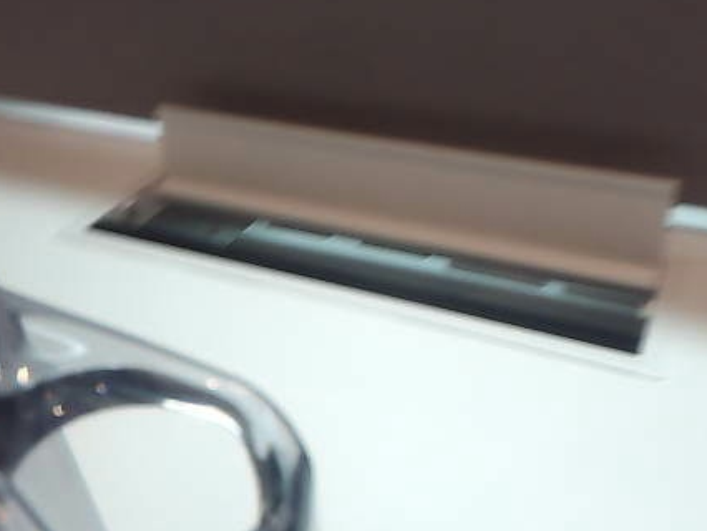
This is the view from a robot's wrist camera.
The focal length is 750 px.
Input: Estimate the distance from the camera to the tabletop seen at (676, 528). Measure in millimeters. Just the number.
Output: 293
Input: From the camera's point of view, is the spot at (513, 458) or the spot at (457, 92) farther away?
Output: spot at (457, 92)
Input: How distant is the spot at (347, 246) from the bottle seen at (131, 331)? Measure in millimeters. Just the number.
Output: Bottle not found.
